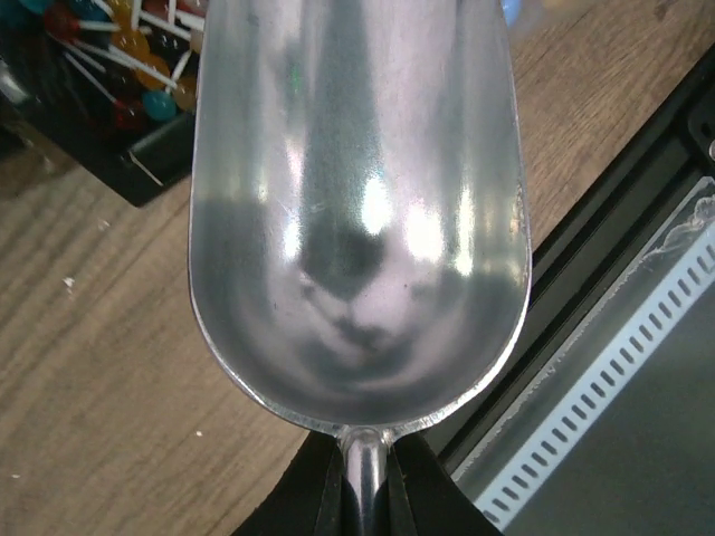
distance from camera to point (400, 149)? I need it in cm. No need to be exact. It's roughly 9 centimeters from the lens.
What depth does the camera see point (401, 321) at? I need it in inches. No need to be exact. Roughly 3 inches from the viewpoint.
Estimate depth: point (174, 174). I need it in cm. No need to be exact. It's roughly 19 centimeters from the lens.
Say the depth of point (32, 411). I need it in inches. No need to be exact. I'd say 9 inches.
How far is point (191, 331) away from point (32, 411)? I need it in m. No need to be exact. 0.09 meters or so.
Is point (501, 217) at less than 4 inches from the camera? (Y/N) Y
